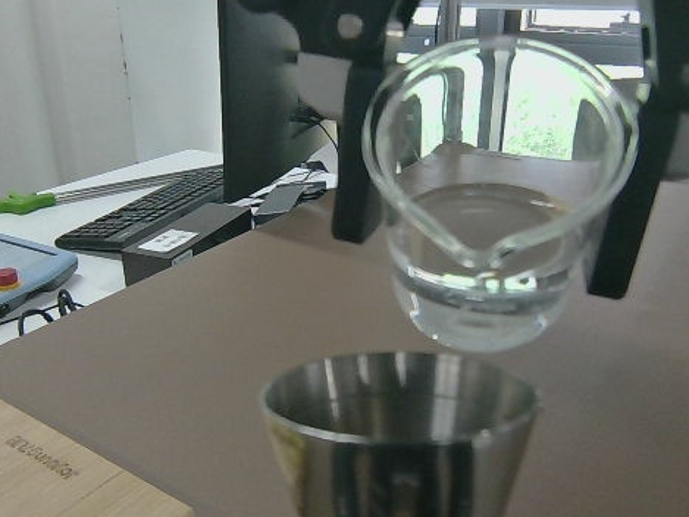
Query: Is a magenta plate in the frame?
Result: no
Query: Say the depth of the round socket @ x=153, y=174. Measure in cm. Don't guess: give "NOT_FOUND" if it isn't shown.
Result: NOT_FOUND
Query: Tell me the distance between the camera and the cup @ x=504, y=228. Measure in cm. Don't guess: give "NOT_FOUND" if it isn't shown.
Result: 12.9 centimeters
